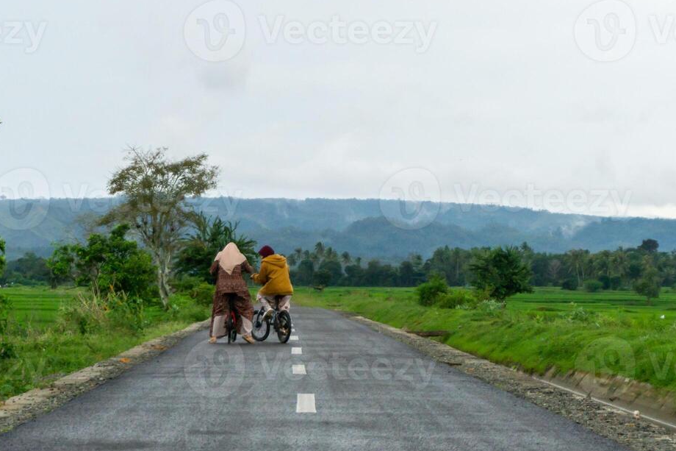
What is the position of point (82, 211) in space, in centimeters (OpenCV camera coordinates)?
(-1920, -105, 7303)

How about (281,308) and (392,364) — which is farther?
(281,308)

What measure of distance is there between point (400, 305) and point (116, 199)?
28.5 meters

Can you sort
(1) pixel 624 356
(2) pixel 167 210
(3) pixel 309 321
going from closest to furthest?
(1) pixel 624 356, (3) pixel 309 321, (2) pixel 167 210

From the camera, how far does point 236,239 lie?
3078 inches

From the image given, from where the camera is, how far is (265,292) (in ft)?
78.1

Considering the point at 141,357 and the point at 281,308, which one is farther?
the point at 281,308

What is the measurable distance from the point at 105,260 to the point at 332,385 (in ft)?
83.1

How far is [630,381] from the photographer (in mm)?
13439

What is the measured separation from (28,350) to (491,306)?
17850 millimetres

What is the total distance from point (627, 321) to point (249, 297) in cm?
908

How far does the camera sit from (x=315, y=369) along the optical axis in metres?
16.4

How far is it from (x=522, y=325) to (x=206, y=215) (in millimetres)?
52310

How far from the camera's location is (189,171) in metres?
69.9

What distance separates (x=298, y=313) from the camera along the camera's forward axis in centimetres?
4744

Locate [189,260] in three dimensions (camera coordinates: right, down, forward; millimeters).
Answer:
(-10920, 2551, 72149)

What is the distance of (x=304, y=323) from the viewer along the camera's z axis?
3561 cm

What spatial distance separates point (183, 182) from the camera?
69555 mm

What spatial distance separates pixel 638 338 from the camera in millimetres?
15729

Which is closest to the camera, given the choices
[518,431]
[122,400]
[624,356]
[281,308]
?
[518,431]

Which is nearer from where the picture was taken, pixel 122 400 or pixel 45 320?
pixel 122 400

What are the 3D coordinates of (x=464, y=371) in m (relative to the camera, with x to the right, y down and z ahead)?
(2.20, 2.56, 17.55)

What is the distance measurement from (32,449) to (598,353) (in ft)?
32.3
